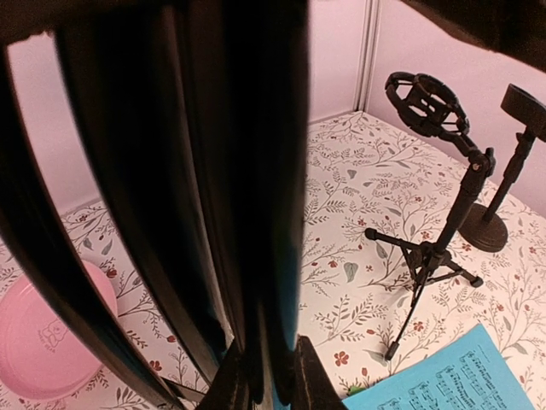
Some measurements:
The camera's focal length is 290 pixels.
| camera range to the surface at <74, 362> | 24.2 cm. |
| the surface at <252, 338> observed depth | 6.7 cm. |
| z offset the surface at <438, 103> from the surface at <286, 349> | 15.7 cm. |
